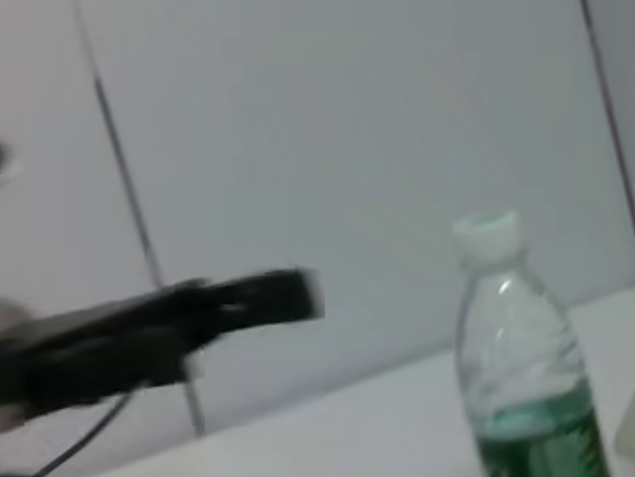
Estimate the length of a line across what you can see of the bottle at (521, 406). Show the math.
Real size ≈ 5.7 cm
Edges: (468, 420), (590, 389)
Size in pixels = √((590 - 468)² + (420 - 389)²) = 126 px
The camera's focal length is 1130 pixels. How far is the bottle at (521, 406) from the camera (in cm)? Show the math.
Depth = focal length · real size / size in pixels = 1130 · 5.7 / 126 = 51.1 cm
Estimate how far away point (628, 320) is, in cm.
90.6
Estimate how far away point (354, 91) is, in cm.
90.0
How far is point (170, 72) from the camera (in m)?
0.850
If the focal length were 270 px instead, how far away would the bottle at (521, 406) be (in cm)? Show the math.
Depth = focal length · real size / size in pixels = 270 · 5.7 / 126 = 12.2 cm
